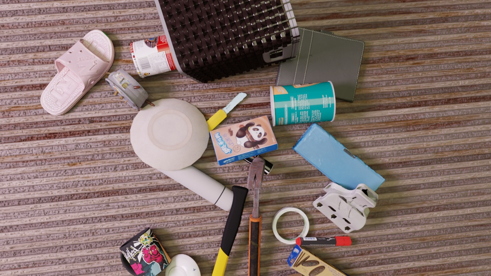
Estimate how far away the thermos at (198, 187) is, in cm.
87.1
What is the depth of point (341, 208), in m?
0.831
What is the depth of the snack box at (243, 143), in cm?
87.1
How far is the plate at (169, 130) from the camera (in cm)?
85.0
